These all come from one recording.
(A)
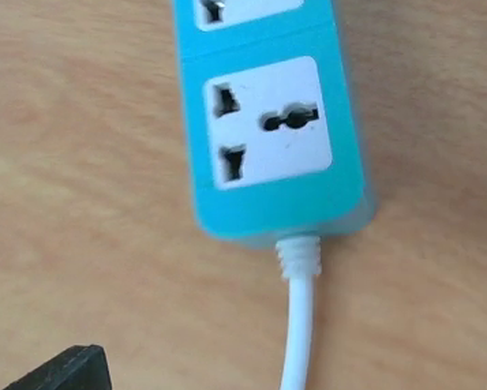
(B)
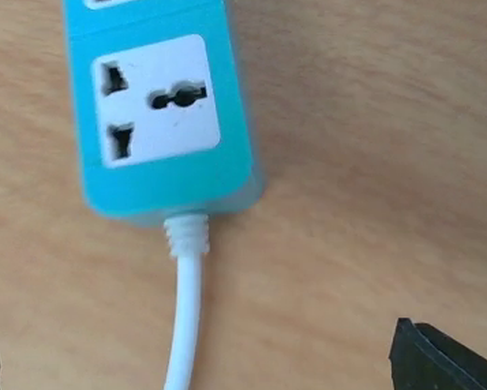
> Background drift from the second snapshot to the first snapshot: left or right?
Right
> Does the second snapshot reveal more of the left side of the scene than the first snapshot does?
No
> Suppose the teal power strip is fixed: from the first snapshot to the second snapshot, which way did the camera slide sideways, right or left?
Right
